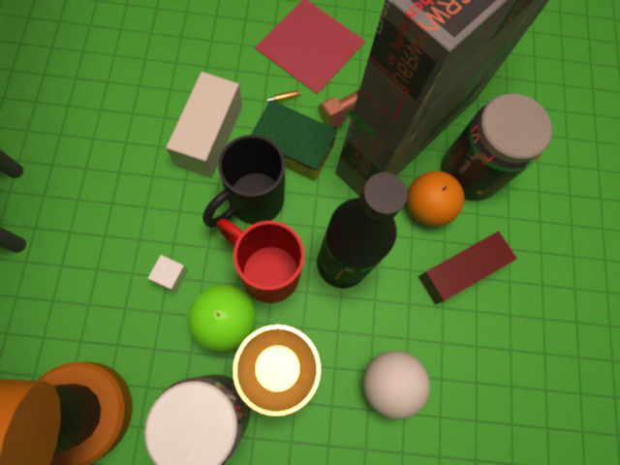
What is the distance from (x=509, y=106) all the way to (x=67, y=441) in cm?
50.7

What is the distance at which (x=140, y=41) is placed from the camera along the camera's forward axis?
608 mm

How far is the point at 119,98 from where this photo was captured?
0.585 m

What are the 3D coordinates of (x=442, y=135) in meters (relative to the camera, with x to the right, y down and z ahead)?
(0.167, -0.123, 0.598)

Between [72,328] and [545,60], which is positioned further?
[545,60]

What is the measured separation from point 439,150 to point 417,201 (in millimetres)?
107

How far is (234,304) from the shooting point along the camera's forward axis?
46.6cm

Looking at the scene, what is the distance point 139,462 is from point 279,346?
7.10 inches

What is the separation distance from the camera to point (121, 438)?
1.556 ft

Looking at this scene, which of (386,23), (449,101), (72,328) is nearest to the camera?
(386,23)

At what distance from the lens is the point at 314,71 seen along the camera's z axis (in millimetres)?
609

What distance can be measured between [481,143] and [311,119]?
19.2cm

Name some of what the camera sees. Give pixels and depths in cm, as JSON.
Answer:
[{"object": "ball", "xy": [396, 385], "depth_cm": 44.9}, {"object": "block", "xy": [205, 125], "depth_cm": 52.6}, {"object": "mug", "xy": [265, 258], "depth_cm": 53.8}, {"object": "tile", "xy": [310, 46], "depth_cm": 61.9}]

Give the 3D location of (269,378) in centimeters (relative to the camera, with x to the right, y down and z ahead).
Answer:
(-4.3, 15.5, 50.3)

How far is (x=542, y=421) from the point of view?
512 mm

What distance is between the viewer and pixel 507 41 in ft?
1.432

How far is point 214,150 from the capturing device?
53.4cm

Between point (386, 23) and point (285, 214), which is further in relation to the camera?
point (285, 214)
